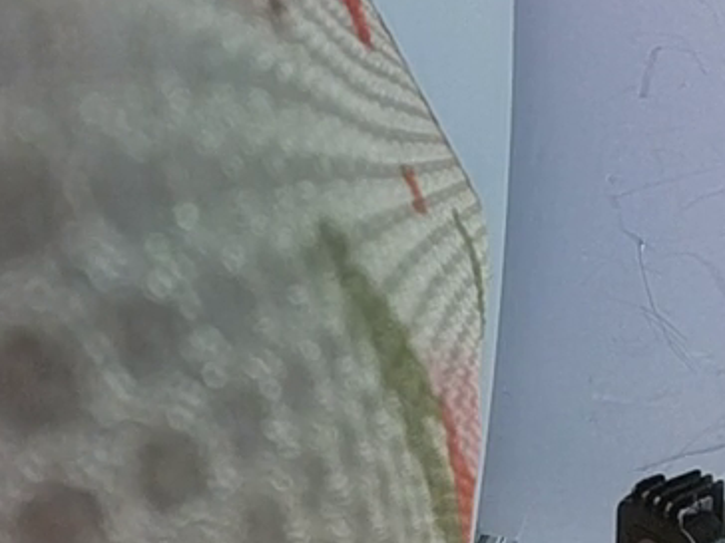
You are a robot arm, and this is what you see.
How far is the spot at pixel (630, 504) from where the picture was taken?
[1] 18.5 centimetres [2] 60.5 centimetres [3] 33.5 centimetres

1

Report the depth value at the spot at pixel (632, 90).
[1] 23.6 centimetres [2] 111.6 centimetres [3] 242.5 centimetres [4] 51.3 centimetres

4

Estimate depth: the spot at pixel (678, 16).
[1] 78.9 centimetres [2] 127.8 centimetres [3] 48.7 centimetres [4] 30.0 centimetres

3

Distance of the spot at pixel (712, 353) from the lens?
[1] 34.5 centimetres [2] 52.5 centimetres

2

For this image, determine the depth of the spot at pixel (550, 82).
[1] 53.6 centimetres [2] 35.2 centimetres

1

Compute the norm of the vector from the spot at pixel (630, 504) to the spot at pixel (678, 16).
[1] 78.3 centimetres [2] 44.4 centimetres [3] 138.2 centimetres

2

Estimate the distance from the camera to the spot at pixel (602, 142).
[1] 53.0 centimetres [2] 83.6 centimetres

1

